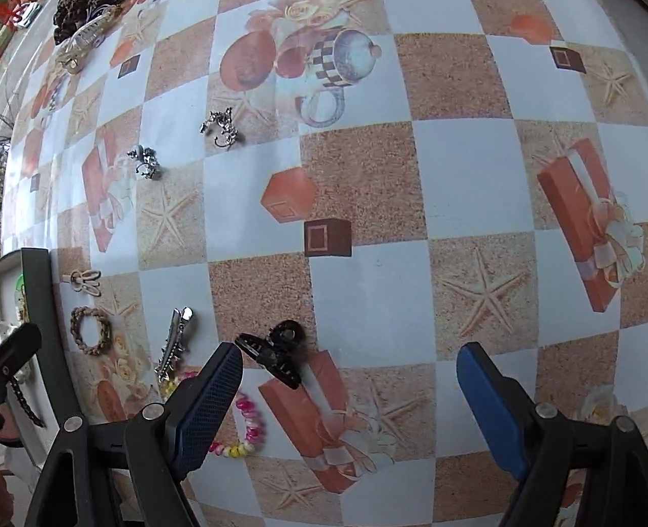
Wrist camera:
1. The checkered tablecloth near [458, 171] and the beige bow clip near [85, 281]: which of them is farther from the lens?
beige bow clip
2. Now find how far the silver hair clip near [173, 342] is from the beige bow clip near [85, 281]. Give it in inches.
4.5
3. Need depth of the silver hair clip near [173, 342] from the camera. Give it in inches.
7.3
